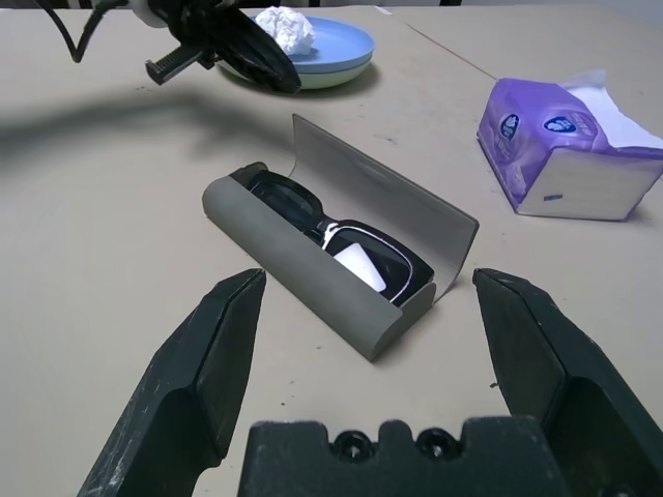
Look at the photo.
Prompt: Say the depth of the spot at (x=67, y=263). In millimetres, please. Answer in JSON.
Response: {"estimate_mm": 230}

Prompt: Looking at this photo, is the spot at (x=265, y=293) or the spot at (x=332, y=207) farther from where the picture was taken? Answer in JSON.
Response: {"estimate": "spot at (x=332, y=207)"}

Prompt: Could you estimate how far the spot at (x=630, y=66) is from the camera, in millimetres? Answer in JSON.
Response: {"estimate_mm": 643}

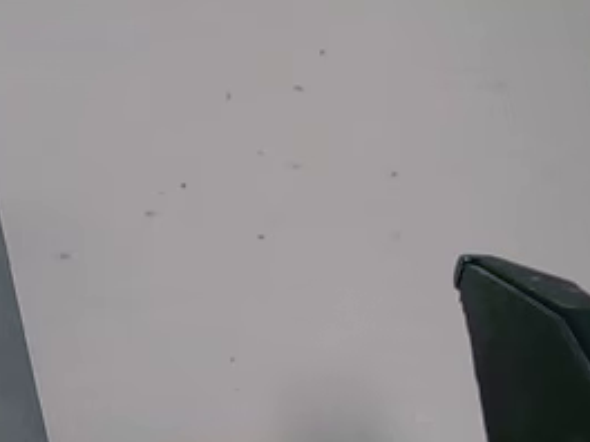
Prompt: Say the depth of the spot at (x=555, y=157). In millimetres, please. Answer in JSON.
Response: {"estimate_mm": 225}

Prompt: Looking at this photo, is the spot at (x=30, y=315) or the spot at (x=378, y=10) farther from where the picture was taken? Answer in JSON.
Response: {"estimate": "spot at (x=378, y=10)"}

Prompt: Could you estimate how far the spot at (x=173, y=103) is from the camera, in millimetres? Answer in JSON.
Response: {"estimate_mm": 240}

